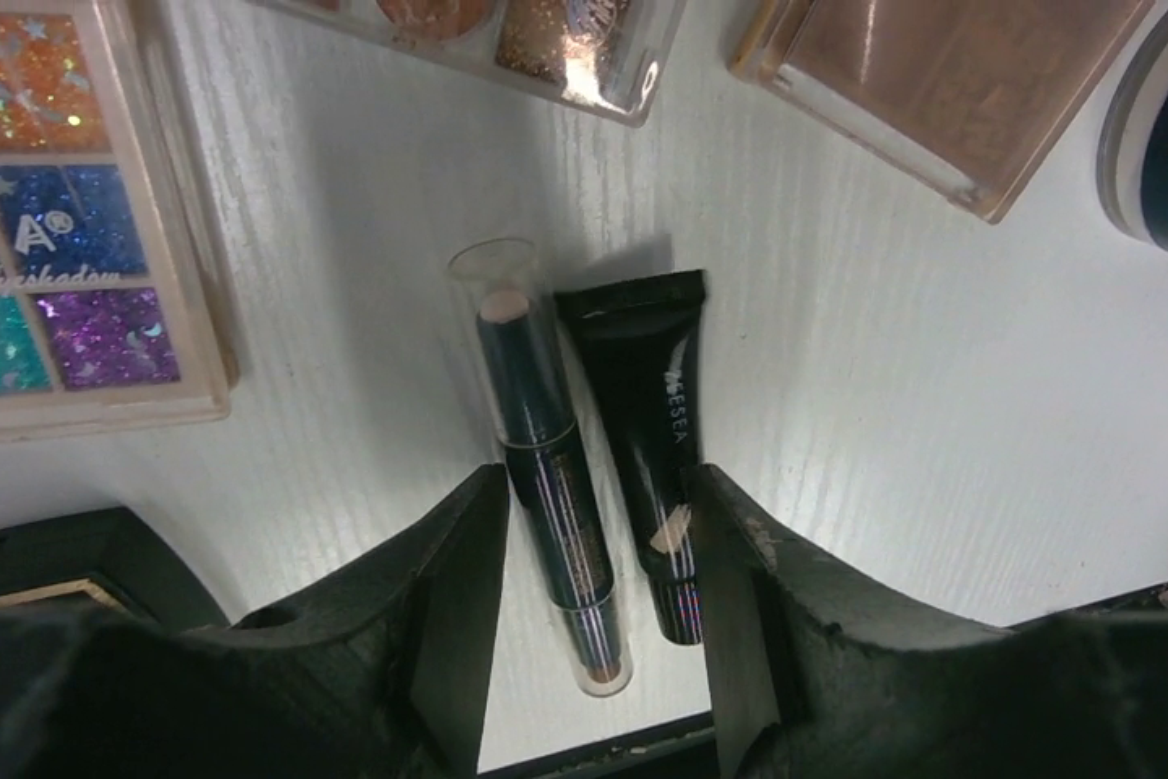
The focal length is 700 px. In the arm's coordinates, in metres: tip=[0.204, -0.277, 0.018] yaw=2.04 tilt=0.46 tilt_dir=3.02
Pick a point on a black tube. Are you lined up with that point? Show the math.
Black tube: at (631, 320)
Going straight down, the gripper lands at: (597, 479)
Error right in the picture ≈ 0.008 m
Error up in the picture ≈ 0.035 m
Picture right, in the arm's axes = (cos(yaw), sin(yaw)) = (cos(2.04), sin(2.04)) = (-0.452, 0.892)
Picture up, in the arm's axes = (-sin(yaw), cos(yaw)) = (-0.892, -0.452)
Move = error right × picture right + error up × picture up = 0.008 × (-0.452, 0.892) + 0.035 × (-0.892, -0.452) = (-0.035, -0.009) m
Goal = tip + move = (0.204, -0.277) + (-0.035, -0.009) = (0.169, -0.286) m
Distance to move = √((-0.035)² + (-0.009)²) = 0.036 m
Lined up (within 0.02 m)? 0.036 ≥ 0.02, so no
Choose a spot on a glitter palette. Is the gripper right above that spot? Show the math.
Glitter palette: at (62, 341)
Going straight down, the gripper lands at: (597, 479)
Error right in the picture ≈ -0.087 m
Error up in the picture ≈ 0.042 m
Picture right, in the arm's axes = (cos(yaw), sin(yaw)) = (cos(2.04), sin(2.04)) = (-0.452, 0.892)
Picture up, in the arm's axes = (-sin(yaw), cos(yaw)) = (-0.892, -0.452)
Move = error right × picture right + error up × picture up = -0.087 × (-0.452, 0.892) + 0.042 × (-0.892, -0.452) = (0.002, -0.097) m
Goal = tip + move = (0.204, -0.277) + (0.002, -0.097) = (0.206, -0.374) m
Distance to move = √(0.002² + (-0.097)²) = 0.097 m
Lined up (within 0.02 m)? 0.097 ≥ 0.02, so no
